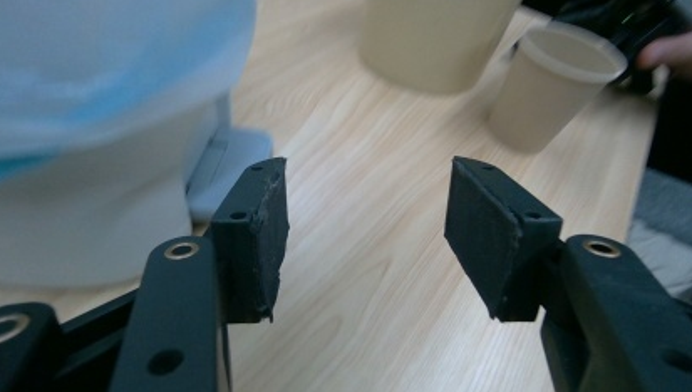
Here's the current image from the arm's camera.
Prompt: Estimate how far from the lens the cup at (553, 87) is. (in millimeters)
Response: 260 millimetres

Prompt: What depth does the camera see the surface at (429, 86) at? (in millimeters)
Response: 342 millimetres

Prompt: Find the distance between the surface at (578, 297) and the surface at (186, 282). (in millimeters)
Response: 72 millimetres

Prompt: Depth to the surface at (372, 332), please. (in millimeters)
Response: 199 millimetres

